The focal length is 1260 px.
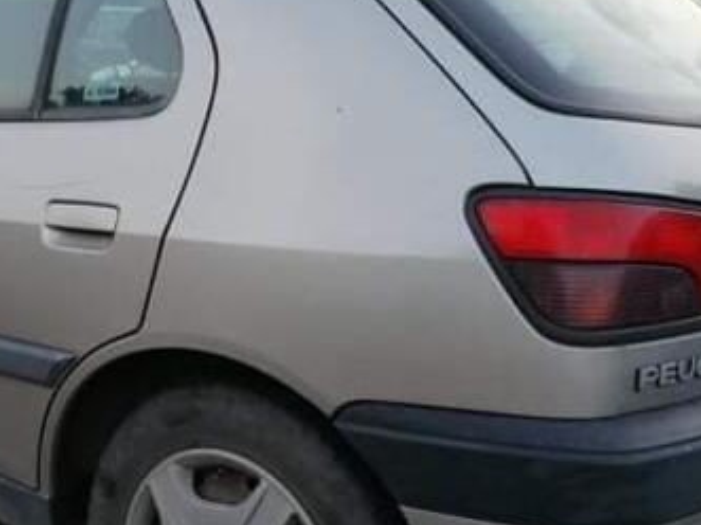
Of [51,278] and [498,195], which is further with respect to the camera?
[51,278]

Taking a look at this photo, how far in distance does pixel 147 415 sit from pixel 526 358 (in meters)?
0.71

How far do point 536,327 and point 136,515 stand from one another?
2.78ft

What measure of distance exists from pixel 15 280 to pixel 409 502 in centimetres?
88

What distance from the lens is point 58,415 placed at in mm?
2312

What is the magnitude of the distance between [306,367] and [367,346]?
11 centimetres

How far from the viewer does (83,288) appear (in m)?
2.21

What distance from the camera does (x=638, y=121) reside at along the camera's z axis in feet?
6.56

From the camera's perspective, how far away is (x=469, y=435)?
6.07ft

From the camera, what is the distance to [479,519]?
73.5 inches

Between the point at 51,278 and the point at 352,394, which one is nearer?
the point at 352,394

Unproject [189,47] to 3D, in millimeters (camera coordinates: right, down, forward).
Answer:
(-281, -376, 2197)

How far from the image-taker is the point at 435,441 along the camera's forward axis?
6.12 feet

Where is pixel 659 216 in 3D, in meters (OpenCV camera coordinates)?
(0.44, -0.06, 1.90)

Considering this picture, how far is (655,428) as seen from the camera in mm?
1860

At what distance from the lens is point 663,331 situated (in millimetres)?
1899

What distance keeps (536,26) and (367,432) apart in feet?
2.40

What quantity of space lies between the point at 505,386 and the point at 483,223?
0.77 ft

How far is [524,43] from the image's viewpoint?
80.9 inches

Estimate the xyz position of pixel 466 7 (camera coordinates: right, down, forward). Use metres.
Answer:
(0.18, -0.41, 2.08)
